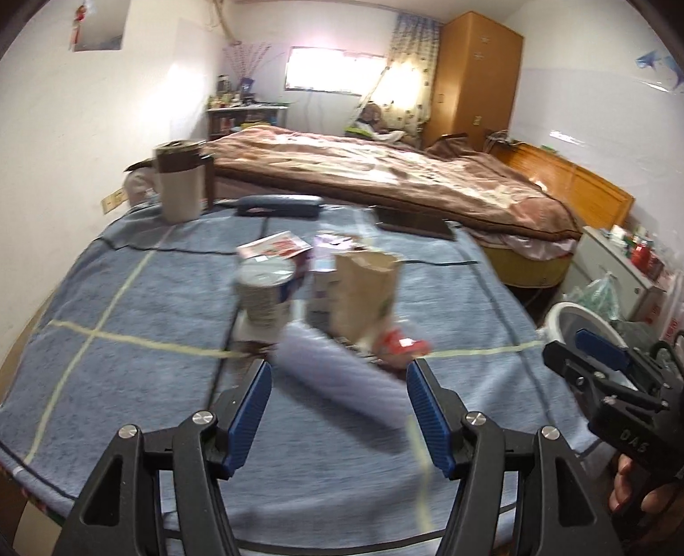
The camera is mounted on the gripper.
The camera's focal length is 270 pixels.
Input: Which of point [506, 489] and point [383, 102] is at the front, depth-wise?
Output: point [506, 489]
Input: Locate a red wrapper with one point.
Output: [402, 340]
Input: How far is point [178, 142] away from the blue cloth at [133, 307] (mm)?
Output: 282
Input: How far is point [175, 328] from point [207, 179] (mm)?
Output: 248
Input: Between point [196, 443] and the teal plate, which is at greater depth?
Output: teal plate not visible
